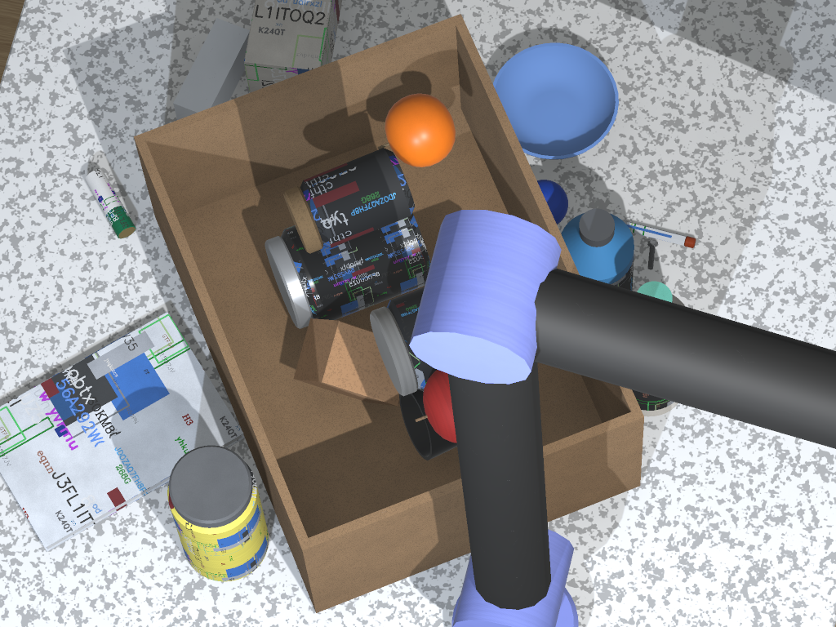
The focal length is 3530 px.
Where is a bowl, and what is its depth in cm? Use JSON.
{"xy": [558, 100], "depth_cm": 318.3}
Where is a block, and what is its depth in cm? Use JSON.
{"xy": [214, 70], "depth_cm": 316.5}
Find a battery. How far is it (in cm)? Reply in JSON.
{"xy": [110, 203], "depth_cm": 314.6}
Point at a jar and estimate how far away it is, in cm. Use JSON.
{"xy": [218, 513], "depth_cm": 288.9}
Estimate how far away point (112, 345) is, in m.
3.10
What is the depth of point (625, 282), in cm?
304.5
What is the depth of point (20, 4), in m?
4.08
